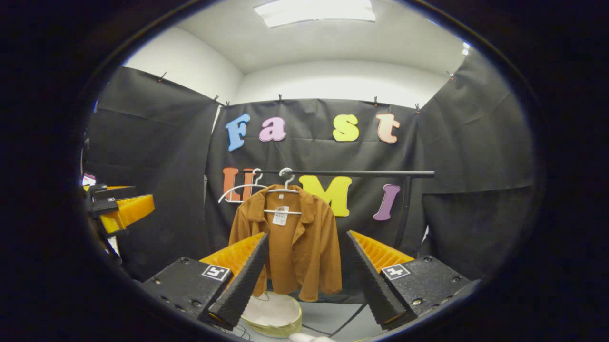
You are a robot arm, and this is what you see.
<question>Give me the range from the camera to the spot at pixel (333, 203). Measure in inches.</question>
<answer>38.5 inches</answer>
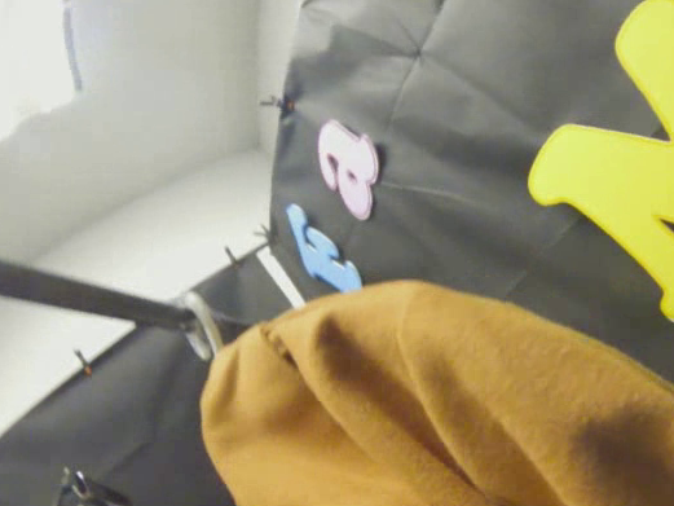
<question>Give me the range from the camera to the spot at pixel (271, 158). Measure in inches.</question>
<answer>98.5 inches</answer>
